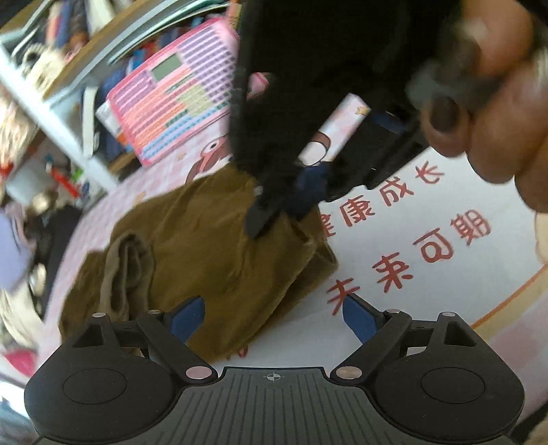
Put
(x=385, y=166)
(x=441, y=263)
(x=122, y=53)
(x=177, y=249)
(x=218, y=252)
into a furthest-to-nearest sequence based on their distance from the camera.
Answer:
1. (x=122, y=53)
2. (x=177, y=249)
3. (x=218, y=252)
4. (x=441, y=263)
5. (x=385, y=166)

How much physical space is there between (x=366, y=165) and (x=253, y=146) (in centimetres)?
6.1

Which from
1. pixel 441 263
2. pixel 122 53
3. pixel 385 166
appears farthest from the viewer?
pixel 122 53

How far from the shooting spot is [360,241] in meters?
0.179

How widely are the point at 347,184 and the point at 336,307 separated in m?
0.079

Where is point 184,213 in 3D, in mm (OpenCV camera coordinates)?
(-98, -24, 266)

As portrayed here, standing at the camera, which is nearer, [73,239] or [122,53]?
[122,53]

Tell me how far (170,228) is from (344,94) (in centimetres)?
23.6

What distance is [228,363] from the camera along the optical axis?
0.164 m

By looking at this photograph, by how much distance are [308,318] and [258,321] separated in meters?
0.033

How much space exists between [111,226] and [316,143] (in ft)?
1.345

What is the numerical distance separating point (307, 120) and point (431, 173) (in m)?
0.157

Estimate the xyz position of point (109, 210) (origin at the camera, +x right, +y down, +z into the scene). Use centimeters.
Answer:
(-37.3, -5.8, 49.0)

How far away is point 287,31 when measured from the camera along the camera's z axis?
1.99 inches

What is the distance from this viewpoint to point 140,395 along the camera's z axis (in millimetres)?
46

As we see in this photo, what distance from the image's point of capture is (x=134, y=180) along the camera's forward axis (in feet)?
1.660

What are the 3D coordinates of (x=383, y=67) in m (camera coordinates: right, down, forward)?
(0.033, -0.052, 0.061)

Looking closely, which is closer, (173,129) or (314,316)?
(314,316)

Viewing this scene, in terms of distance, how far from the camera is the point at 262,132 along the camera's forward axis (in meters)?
0.083

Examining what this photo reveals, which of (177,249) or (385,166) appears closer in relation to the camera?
(385,166)

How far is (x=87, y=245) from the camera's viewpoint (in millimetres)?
456

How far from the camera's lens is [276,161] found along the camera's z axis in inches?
3.79

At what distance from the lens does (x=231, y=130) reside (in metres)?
0.081
